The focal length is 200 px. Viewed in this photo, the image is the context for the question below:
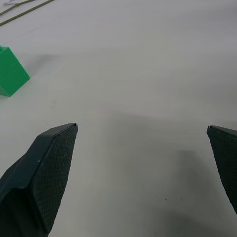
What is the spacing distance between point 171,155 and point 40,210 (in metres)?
0.074

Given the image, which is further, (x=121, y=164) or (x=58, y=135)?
(x=121, y=164)

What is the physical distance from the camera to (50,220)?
0.066 meters

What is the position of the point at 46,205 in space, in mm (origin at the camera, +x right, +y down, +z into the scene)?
(-24, 29, 66)

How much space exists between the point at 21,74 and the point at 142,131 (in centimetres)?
17.1

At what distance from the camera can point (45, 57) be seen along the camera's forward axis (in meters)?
0.266

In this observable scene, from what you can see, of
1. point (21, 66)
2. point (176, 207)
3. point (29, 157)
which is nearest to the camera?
point (29, 157)

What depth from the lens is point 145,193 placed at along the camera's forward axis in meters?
0.102

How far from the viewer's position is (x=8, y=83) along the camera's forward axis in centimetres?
21.6

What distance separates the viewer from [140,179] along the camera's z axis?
0.353 feet

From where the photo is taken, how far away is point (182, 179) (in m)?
0.100

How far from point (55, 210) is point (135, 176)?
5.1 centimetres

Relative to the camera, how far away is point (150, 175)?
0.353 ft

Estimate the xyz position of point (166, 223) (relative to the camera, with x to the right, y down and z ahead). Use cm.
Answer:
(2.3, 4.9, 8.9)

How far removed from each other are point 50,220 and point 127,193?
0.047m

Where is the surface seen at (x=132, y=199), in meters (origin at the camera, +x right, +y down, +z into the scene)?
(0.007, 0.042, 0.101)

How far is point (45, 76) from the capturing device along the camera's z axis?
0.744 feet

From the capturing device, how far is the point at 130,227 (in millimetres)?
92

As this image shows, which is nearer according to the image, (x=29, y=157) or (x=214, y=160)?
(x=29, y=157)

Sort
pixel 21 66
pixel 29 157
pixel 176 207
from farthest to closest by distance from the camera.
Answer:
pixel 21 66 > pixel 176 207 > pixel 29 157

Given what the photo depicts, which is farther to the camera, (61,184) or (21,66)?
(21,66)

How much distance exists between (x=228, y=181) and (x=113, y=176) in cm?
5.9
